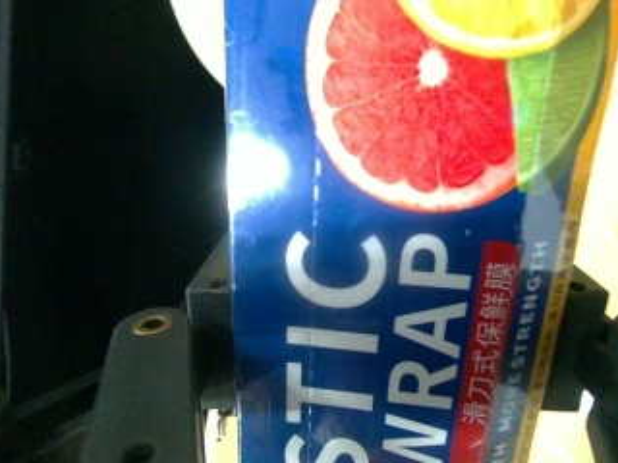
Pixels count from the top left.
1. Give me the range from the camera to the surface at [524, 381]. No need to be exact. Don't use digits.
Six centimetres.
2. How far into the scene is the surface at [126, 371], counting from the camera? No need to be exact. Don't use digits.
Six centimetres.
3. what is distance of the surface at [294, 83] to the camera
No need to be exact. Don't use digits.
Six centimetres.
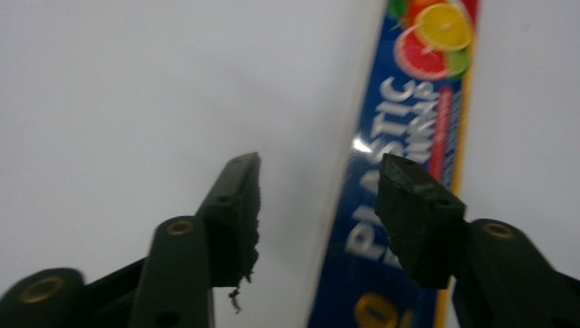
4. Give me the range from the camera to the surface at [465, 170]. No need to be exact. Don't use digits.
Nineteen centimetres.
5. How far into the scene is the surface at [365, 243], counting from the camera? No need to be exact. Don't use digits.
Thirteen centimetres.
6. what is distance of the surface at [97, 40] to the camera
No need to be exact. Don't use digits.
Twenty-two centimetres.
